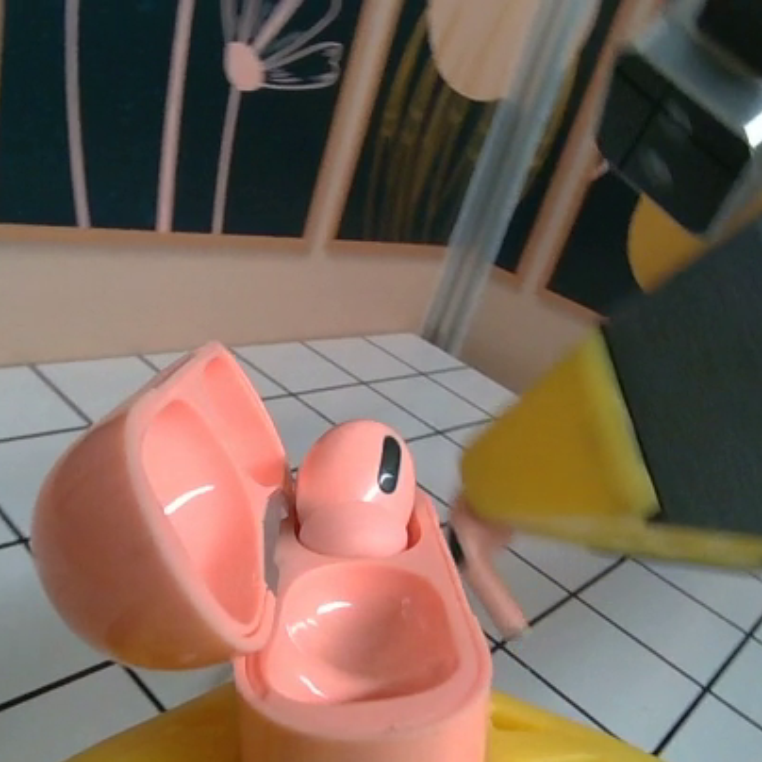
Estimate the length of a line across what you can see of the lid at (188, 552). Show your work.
Physical span ≈ 2.1 cm
Endpoints: (107, 419), (249, 651)
Span in the image = √((249 − 107)² + (651 − 419)²) = 272 px
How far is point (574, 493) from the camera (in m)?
0.13
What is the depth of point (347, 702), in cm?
6.2
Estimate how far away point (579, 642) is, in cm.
47.7
